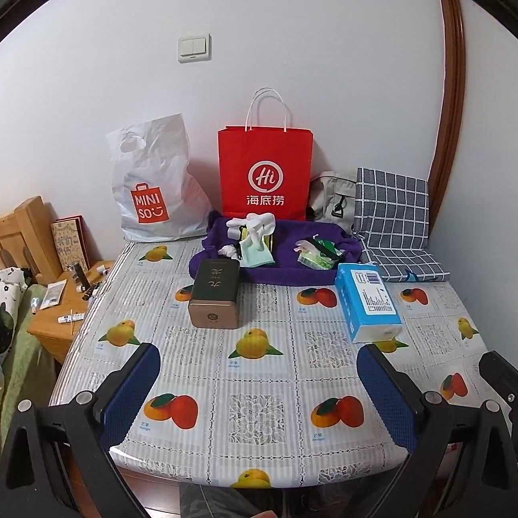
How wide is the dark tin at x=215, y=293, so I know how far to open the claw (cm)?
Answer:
7.8 cm.
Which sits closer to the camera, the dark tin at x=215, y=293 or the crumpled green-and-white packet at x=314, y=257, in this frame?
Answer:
The dark tin.
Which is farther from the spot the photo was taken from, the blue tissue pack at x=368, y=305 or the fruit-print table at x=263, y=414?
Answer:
The blue tissue pack.
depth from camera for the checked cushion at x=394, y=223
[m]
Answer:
0.593 m.
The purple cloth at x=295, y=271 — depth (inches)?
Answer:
19.4 in.
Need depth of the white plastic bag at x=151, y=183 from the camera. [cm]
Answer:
48.0 cm.
